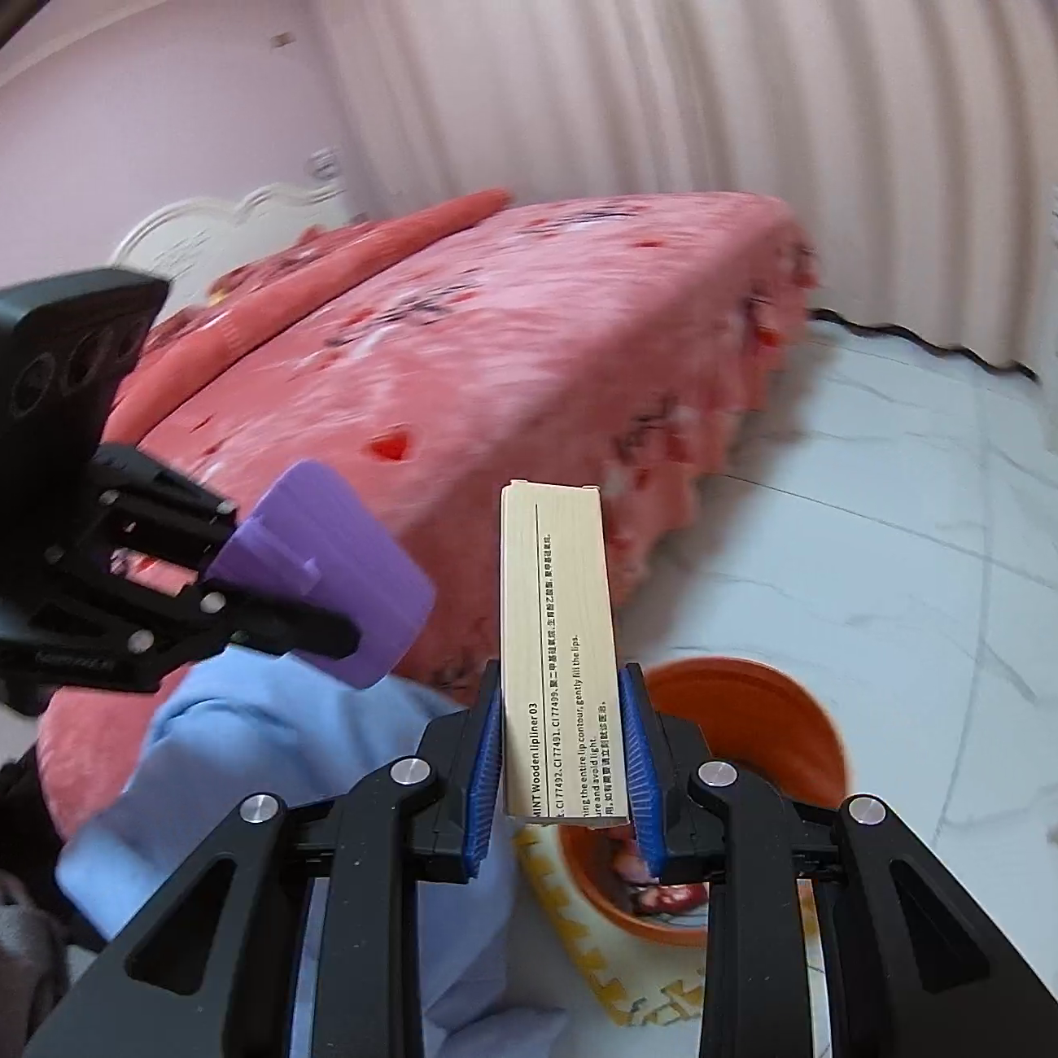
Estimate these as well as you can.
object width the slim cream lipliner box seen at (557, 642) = 2.8cm.
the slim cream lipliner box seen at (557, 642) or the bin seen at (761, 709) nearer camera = The slim cream lipliner box.
